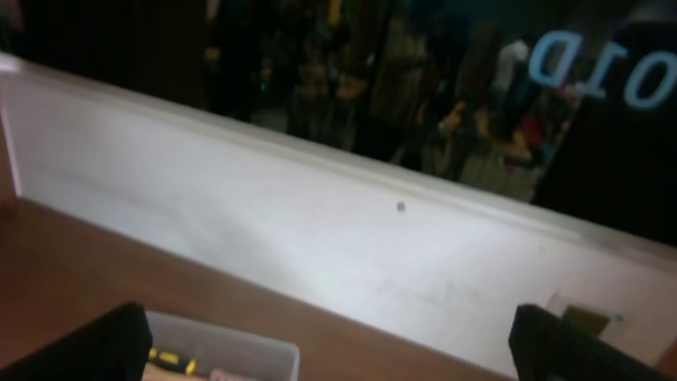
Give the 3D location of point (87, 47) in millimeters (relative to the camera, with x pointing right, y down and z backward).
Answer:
(-569, -326, -828)

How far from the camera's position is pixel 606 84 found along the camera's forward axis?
0.60 metres

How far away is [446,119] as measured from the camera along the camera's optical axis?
684 mm

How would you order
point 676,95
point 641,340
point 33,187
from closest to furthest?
point 676,95
point 641,340
point 33,187

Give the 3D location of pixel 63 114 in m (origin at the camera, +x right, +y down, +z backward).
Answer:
(-0.682, -0.189, -0.906)

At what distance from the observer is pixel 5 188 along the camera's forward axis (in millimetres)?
1014

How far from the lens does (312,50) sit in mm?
699

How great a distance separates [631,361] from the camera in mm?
66

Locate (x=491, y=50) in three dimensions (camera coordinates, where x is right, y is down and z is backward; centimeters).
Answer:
(25.3, -23.1, -62.1)

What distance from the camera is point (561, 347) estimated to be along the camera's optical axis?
0.248ft

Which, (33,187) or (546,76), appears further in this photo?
(33,187)

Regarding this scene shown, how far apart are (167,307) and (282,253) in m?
0.28

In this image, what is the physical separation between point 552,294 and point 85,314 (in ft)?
3.11

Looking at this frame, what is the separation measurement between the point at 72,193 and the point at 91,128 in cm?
22.7

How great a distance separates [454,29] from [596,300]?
57.1 cm

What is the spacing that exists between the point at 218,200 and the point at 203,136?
154mm

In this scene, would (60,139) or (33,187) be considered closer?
(60,139)

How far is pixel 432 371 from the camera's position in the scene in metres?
0.84

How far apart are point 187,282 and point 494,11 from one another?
858 mm

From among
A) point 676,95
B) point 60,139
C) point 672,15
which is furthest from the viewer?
point 60,139

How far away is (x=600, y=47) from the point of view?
580 mm

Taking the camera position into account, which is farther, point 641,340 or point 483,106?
point 641,340

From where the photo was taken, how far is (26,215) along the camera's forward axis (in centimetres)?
99.1
